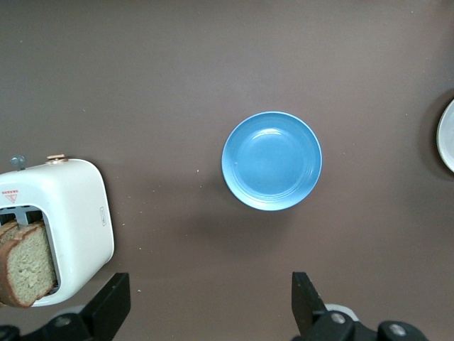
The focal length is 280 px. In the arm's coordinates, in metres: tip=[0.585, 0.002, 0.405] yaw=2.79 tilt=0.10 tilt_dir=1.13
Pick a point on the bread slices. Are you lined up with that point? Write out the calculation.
Bread slices: at (28, 264)
Going straight down, the gripper lands at: (226, 167)
Offset right in the picture ≈ -0.285 m
Offset up in the picture ≈ -0.106 m
Picture right, in the arm's axes = (cos(yaw), sin(yaw)) = (cos(2.79), sin(2.79)) = (-0.939, 0.344)
Picture up, in the arm's axes = (-sin(yaw), cos(yaw)) = (-0.344, -0.939)
Move = offset right × picture right + offset up × picture up = -0.285 × (-0.939, 0.344) + (-0.106) × (-0.344, -0.939) = (0.304, 0.001) m
New position = tip + move = (0.585, 0.002) + (0.304, 0.001) = (0.889, 0.003) m
Length of the move = √(0.304² + 0.001²) = 0.304 m
Lined up (within 0.02 m)? 0.304 ≥ 0.02, so no
